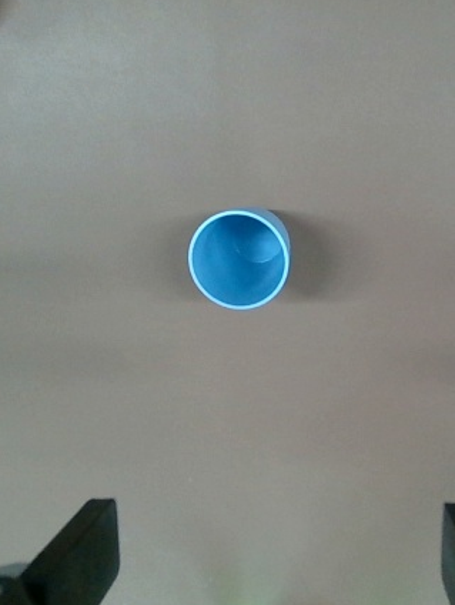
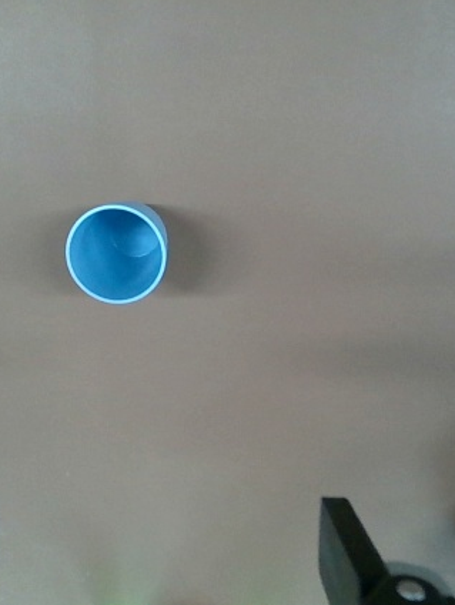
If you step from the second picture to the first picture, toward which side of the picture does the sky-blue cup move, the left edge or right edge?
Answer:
right edge
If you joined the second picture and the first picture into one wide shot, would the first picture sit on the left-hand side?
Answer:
yes
